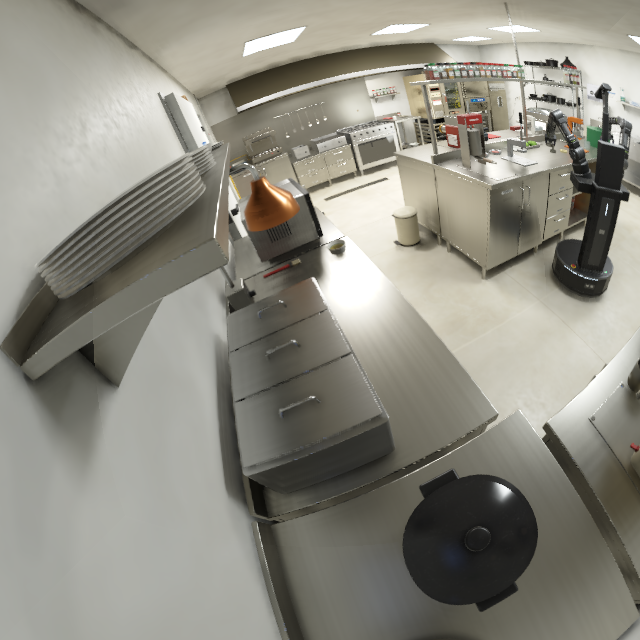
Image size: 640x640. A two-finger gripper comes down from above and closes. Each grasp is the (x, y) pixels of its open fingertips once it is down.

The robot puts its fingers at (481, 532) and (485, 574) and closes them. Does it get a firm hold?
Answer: No

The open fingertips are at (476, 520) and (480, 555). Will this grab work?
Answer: Yes

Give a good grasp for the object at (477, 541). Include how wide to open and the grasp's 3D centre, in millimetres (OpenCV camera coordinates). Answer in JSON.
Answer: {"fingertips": [[474, 521], [475, 556]], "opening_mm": 61, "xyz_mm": [247, 349, 320]}

